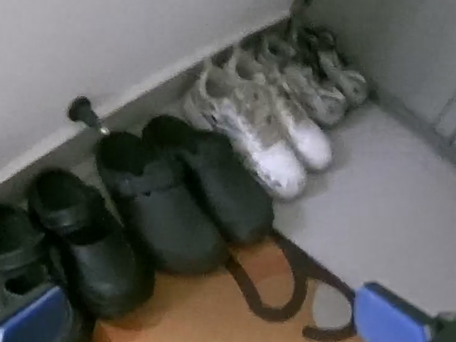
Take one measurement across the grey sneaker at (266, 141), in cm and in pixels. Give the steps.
Actual span ≈ 25.5 cm
Edge pixels: (197, 80), (306, 175)
Span in the image = √((306 − 197)² + (175 − 80)²) = 145 px
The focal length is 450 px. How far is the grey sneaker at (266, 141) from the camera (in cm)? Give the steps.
Depth = focal length × actual span ÷ span in the image = 450 × 25.5 ÷ 145 = 79.1 cm
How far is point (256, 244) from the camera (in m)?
0.71
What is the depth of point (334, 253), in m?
0.74
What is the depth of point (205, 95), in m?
0.79
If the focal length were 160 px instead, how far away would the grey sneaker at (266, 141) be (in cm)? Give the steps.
Depth = focal length × actual span ÷ span in the image = 160 × 25.5 ÷ 145 = 28.1 cm
